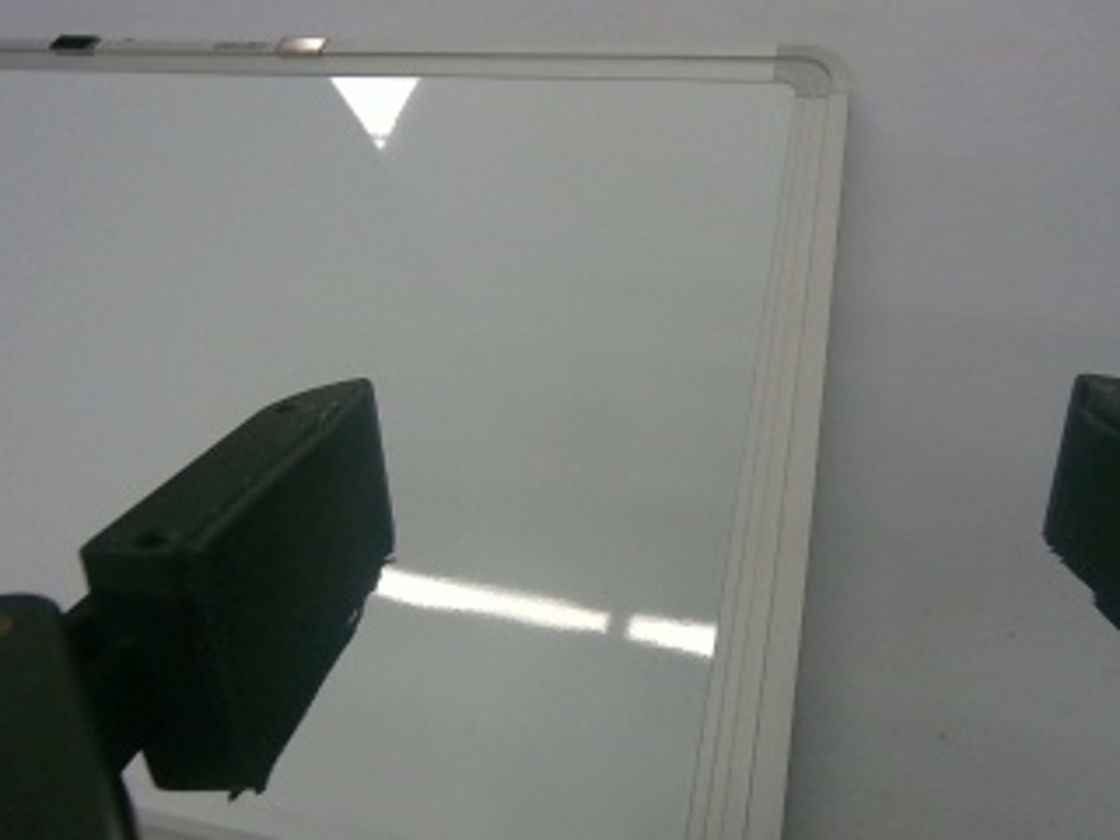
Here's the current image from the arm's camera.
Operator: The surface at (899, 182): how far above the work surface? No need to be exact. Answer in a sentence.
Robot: Measured up from the work surface, the surface at (899, 182) is at 0 mm.
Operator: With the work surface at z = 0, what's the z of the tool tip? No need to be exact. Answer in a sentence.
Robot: The tool tip's height over the work surface is 66 mm.
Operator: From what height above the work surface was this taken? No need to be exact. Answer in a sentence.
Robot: The camera is 165 mm above the work surface.
